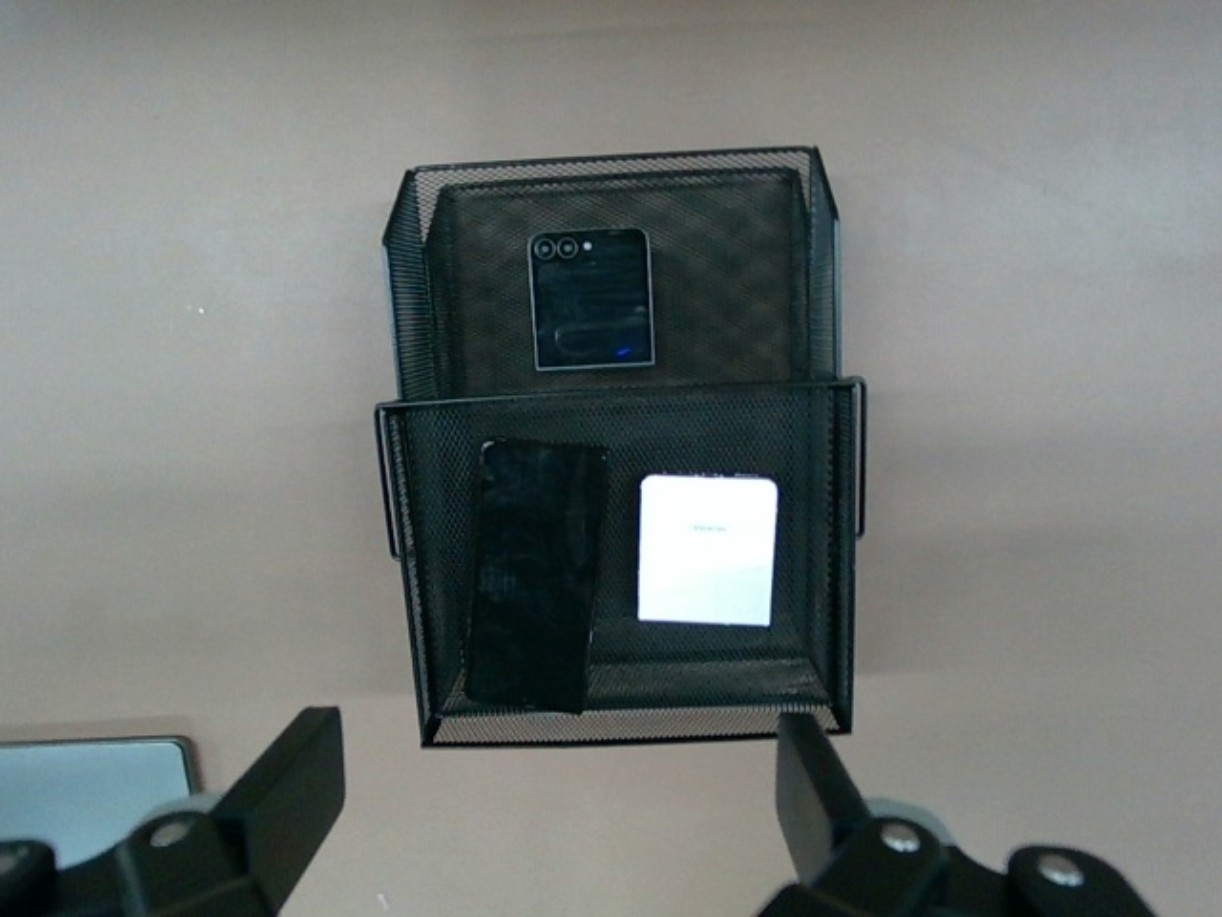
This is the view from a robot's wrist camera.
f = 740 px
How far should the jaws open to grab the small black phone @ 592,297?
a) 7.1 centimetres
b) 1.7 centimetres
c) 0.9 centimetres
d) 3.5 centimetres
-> a
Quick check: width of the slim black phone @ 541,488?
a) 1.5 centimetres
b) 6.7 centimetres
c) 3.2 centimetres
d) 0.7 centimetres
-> b
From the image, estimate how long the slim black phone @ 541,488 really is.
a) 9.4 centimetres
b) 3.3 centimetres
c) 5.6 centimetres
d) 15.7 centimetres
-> d
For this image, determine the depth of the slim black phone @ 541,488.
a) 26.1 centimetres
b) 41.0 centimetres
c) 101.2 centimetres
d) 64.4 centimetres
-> b
